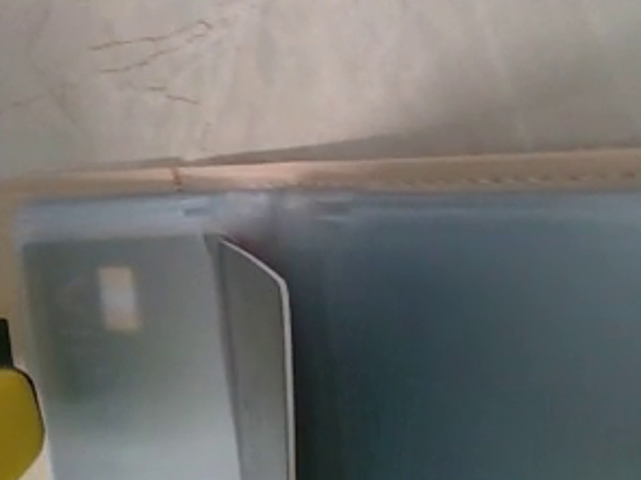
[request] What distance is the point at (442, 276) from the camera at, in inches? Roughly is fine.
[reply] About 4 in.
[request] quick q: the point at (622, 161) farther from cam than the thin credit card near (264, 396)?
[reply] No
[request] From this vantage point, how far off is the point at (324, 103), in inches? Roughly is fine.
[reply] The point at (324, 103) sits about 5 in away.
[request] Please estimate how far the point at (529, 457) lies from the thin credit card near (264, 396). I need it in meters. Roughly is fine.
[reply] Straight line: 0.04 m.
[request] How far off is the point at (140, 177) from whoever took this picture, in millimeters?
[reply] The depth is 152 mm.
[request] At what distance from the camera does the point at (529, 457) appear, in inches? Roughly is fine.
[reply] Maybe 4 in.
